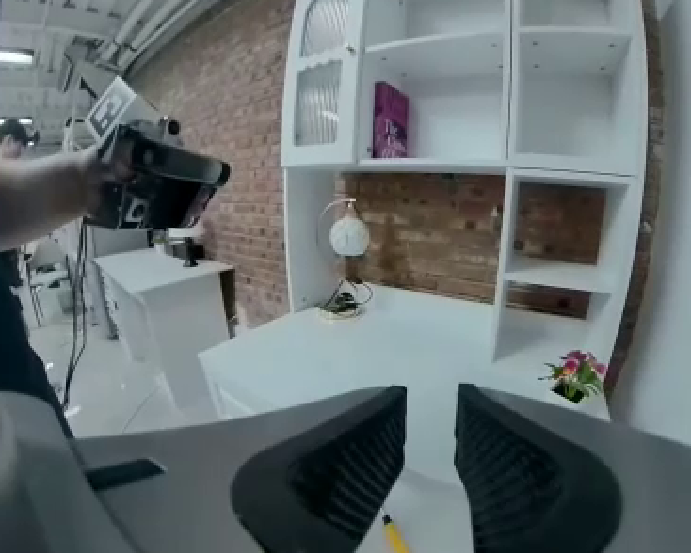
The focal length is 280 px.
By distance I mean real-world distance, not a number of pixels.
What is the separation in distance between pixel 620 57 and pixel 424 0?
0.717 meters

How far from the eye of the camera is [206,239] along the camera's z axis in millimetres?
2032

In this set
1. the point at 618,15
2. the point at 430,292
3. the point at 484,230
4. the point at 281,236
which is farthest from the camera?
the point at 281,236

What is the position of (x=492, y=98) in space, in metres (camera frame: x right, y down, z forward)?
(0.427, -0.564, 0.701)

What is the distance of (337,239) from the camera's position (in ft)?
3.198

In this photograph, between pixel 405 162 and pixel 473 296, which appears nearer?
pixel 405 162

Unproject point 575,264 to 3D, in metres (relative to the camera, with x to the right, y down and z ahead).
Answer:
(0.671, -0.026, 0.657)

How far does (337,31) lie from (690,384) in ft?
4.290

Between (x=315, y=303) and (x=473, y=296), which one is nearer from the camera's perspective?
(x=473, y=296)

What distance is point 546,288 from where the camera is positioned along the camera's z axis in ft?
2.622

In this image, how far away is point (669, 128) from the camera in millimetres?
403

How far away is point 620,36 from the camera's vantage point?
29.1 centimetres

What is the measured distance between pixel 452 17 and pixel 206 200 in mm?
999

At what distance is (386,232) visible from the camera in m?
1.145

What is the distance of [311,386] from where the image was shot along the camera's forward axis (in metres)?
0.688

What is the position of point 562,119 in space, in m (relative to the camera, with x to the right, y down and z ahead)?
(0.601, -0.466, 0.585)

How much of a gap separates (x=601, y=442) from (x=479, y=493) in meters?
0.052

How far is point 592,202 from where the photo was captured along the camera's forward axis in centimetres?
64.7

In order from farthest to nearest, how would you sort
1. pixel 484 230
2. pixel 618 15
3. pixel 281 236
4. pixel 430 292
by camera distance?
pixel 281 236 → pixel 430 292 → pixel 484 230 → pixel 618 15

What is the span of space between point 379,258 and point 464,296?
0.389 meters

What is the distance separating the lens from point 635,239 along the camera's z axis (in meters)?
0.394

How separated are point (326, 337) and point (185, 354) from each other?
1.230m

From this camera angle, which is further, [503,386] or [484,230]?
[484,230]
